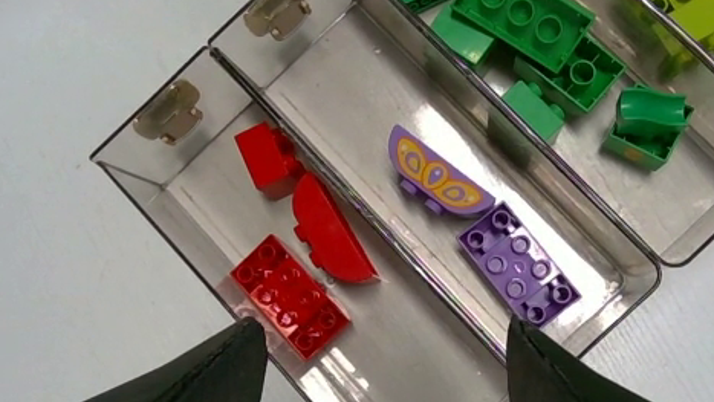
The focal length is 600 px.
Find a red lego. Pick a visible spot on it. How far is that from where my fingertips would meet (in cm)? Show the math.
Where the fingertips would meet: at (384, 334), depth ≈ 14.9 cm
Red lego: at (323, 228), depth ≈ 30.5 cm
Ahead = object depth − fingertip depth = 30.5 − 14.9 = 15.6 cm
Right of the fingertips ≈ -3.8 cm
Down from the fingertips ≈ -3.6 cm
Straight-line distance = √(ahead² + right² + down²) = √(15.6² + (-3.8)² + (-3.6)²) = 16.5 cm
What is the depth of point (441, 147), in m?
0.334
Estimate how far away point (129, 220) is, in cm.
35.0
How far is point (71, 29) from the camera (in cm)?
36.5
